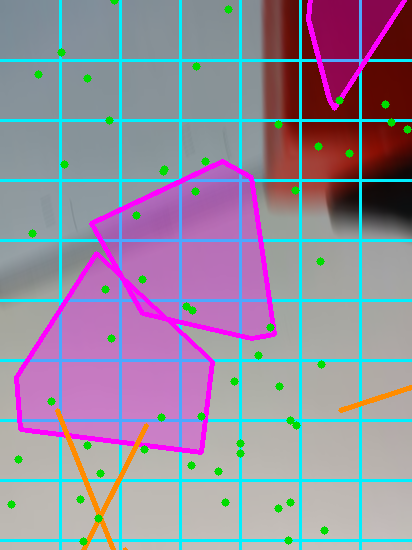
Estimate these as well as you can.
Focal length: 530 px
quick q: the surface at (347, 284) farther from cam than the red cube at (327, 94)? Yes
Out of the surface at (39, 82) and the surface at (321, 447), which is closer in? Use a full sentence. Measured from the camera, the closer of the surface at (39, 82) and the surface at (321, 447) is the surface at (321, 447).
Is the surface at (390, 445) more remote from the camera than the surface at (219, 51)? No
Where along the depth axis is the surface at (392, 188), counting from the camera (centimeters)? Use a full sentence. The distance between the lens and the surface at (392, 188) is 8 cm.
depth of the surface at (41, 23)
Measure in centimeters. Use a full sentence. The distance from the camera to the surface at (41, 23) is 60 cm.
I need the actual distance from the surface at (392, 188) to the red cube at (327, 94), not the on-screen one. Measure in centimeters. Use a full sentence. The straight-line distance between the surface at (392, 188) and the red cube at (327, 94) is 2 cm.
